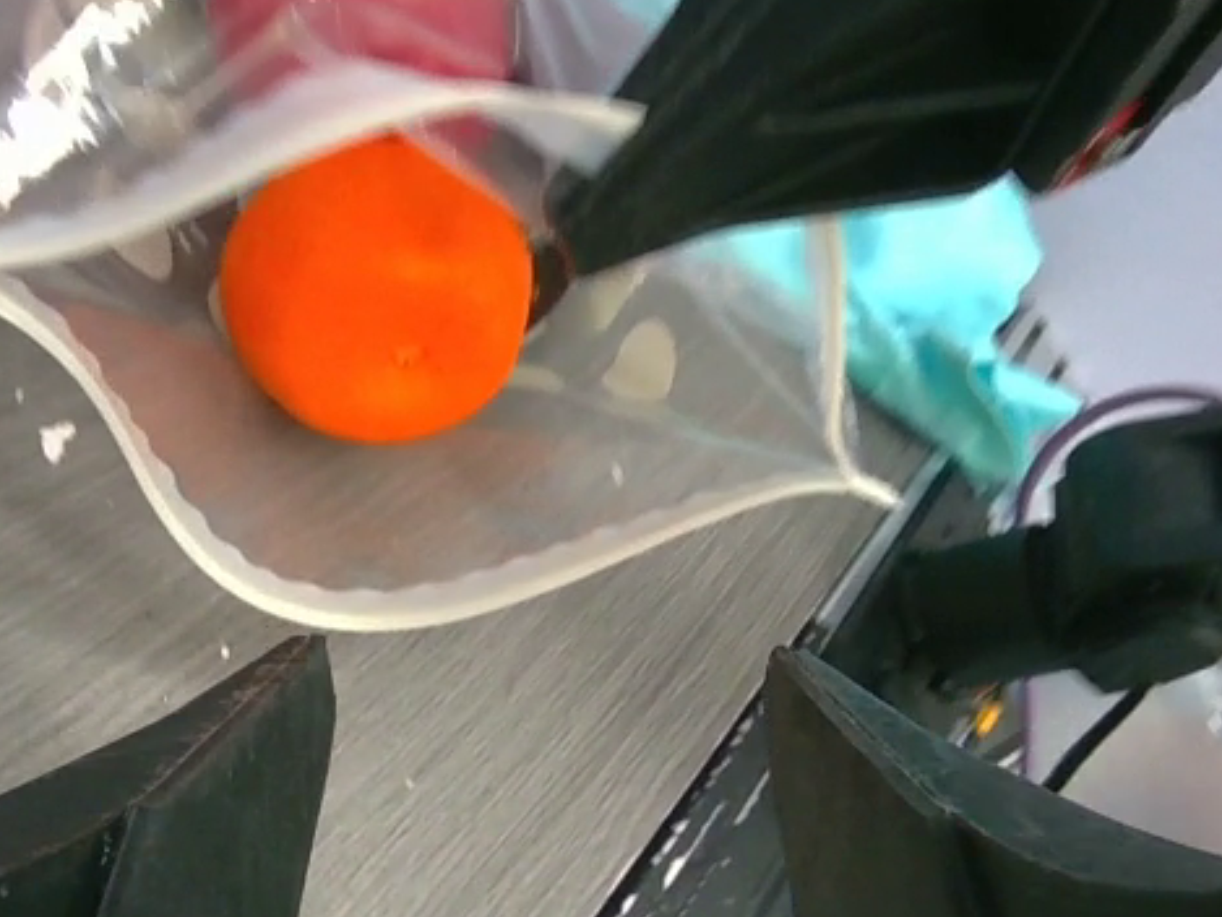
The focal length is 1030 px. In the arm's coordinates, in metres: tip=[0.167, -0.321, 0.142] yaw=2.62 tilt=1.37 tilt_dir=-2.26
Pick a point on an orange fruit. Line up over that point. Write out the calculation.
Orange fruit: at (371, 272)
Going straight down, the gripper lands at: (202, 790)
Error right in the image ≈ -0.007 m (measured parallel to the ground, though from here the point appears right of the landing spot)
Error up in the image ≈ 0.102 m
Image right, in the arm's axes = (cos(yaw), sin(yaw)) = (cos(2.62), sin(2.62)) = (-0.867, 0.498)
Image up, in the arm's axes = (-sin(yaw), cos(yaw)) = (-0.498, -0.867)
Move = error right · image right + error up · image up = -0.007 · (-0.867, 0.498) + 0.102 · (-0.498, -0.867) = (-0.045, -0.092) m
Target = tip + move = (0.167, -0.321) + (-0.045, -0.092) = (0.122, -0.413) m
Length of the move = √((-0.045)² + (-0.092)²) = 0.102 m
Lined up to begin with (within 0.02 m)? 0.102 ≥ 0.02, so no
